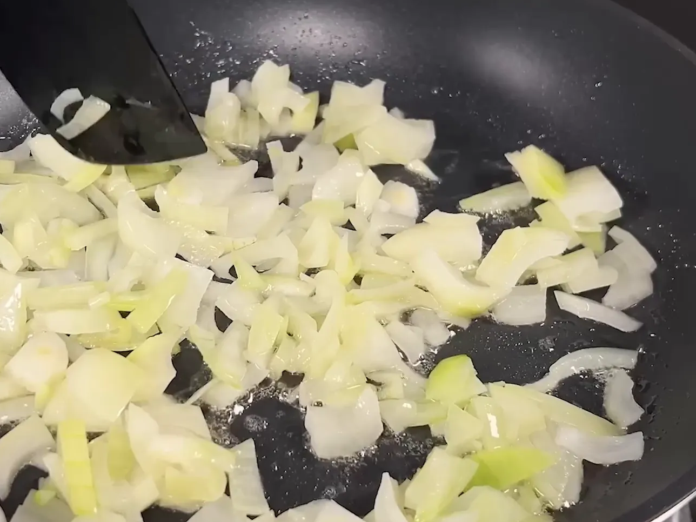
Question: longest dimension the onion piece located at 556,409
[A] 3.8 cm
[B] 2.1 cm
[C] 6.9 cm
[D] 1.2 cm
Answer: [A] 3.8 cm

Question: What's the distance to the onion piece located at 556,409 from the camera position?
[A] 32.5 cm
[B] 15.1 cm
[C] 7.0 cm
Answer: [A] 32.5 cm

